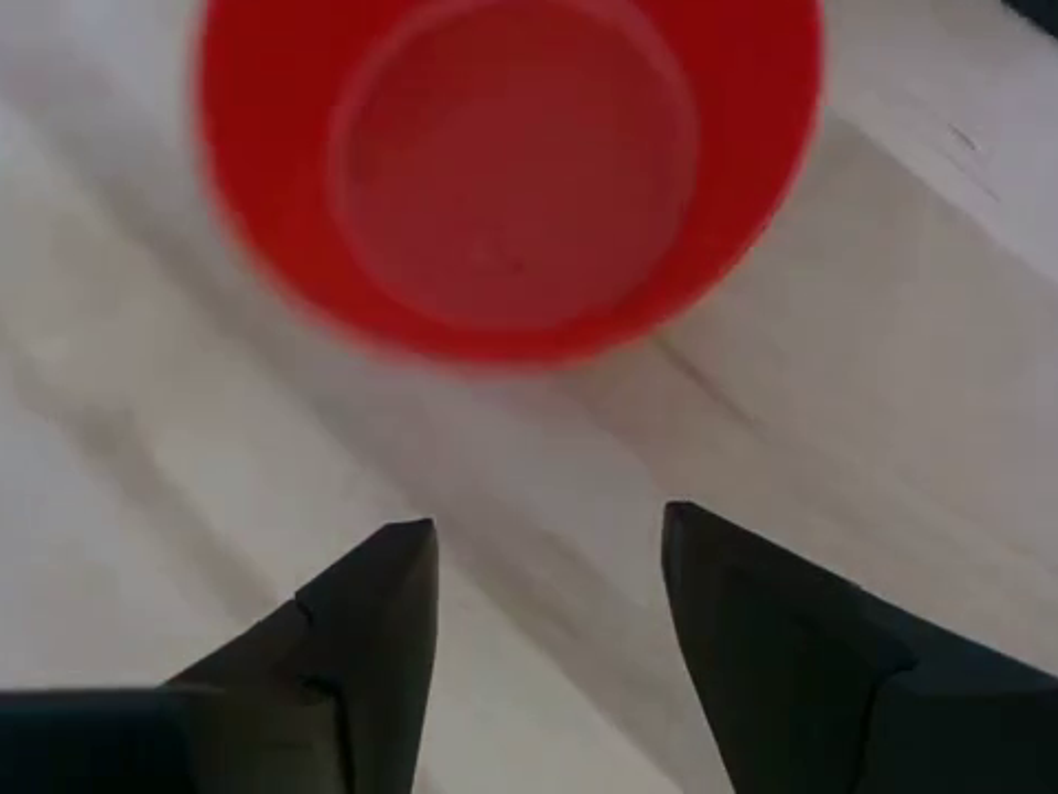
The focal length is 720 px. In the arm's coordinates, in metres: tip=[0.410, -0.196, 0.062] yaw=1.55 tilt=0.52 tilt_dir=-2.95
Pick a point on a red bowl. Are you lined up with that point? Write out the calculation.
Red bowl: at (505, 164)
Spot straight below the gripper: (553, 524)
Error right in the picture ≈ -0.010 m
Error up in the picture ≈ 0.090 m
Picture right, in the arm's axes = (cos(yaw), sin(yaw)) = (cos(1.55), sin(1.55)) = (0.021, 1.000)
Picture up, in the arm's axes = (-sin(yaw), cos(yaw)) = (-1.000, 0.021)
Move = error right × picture right + error up × picture up = -0.010 × (0.021, 1.000) + 0.090 × (-1.000, 0.021) = (-0.090, -0.008) m
New position = tip + move = (0.410, -0.196) + (-0.090, -0.008) = (0.320, -0.204) m
Length of the move = √((-0.090)² + (-0.008)²) = 0.090 m
Lined up (within 0.02 m)? 0.090 ≥ 0.02, so no
